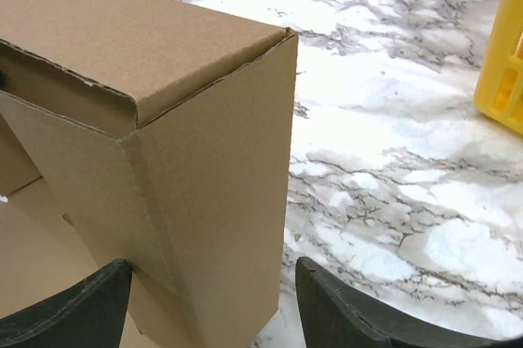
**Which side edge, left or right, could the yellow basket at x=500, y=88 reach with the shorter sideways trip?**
right

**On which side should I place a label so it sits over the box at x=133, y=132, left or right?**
left

